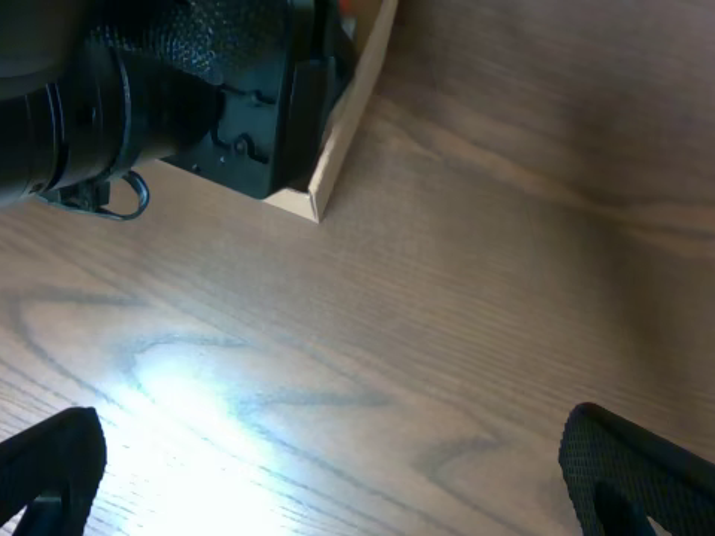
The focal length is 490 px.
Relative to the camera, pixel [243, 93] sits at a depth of 6.1 inches.
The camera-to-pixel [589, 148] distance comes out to 14.7 inches.
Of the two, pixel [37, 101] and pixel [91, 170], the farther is pixel [91, 170].
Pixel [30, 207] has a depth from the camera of 13.7 inches.
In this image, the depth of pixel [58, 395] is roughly 13.4 inches.
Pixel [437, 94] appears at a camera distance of 14.6 inches.
